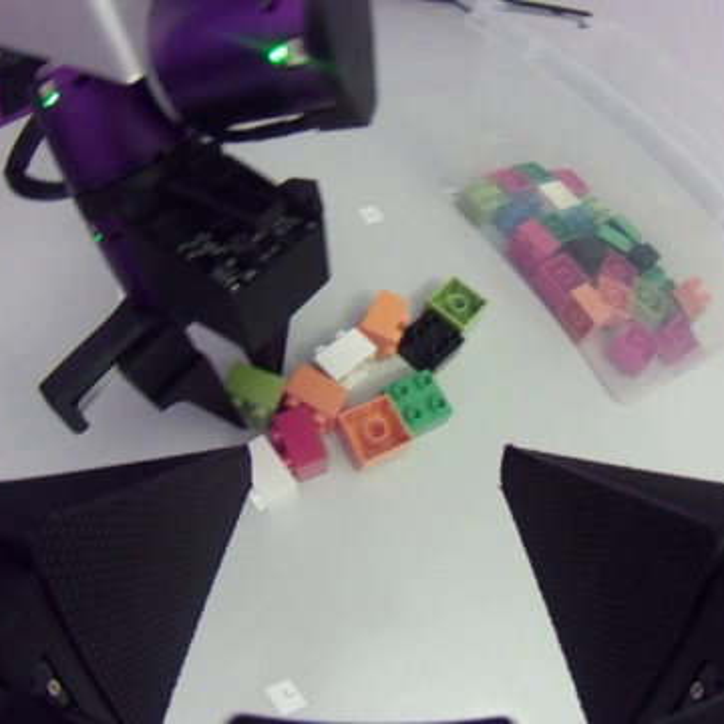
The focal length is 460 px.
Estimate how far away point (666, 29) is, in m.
0.43
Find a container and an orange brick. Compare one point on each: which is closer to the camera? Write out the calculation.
Container: at (590, 111), depth ≈ 20.7 cm
Orange brick: at (371, 429), depth ≈ 25.3 cm
Compare the depths: 20.7 < 25.3
Answer: container
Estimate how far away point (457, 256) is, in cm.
35.4
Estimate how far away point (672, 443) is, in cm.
29.3
